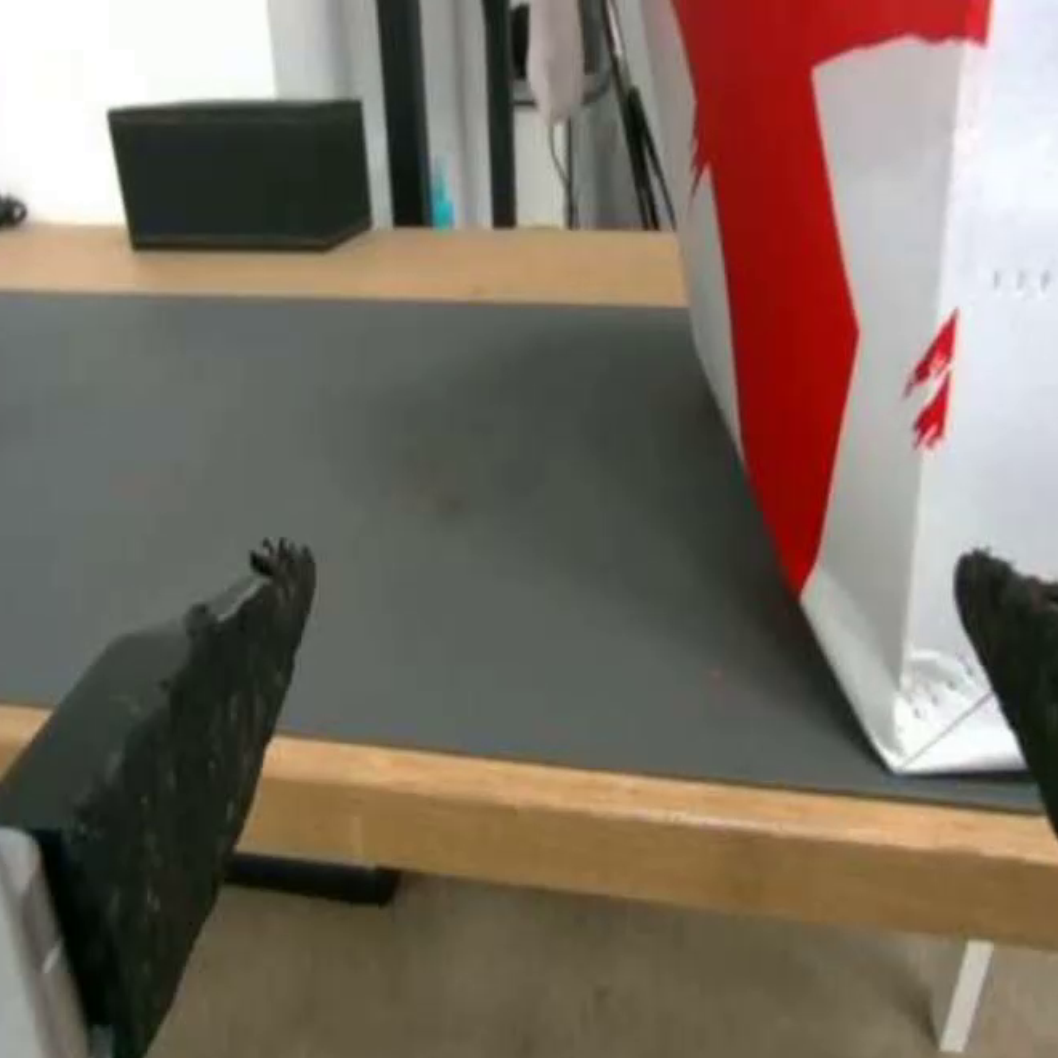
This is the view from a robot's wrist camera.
Before I go further, how long is the black tissue box? Give it in inches. -> 9.0
Tell me which of the black tissue box and the takeout bag is more distant from the lens. -> black tissue box
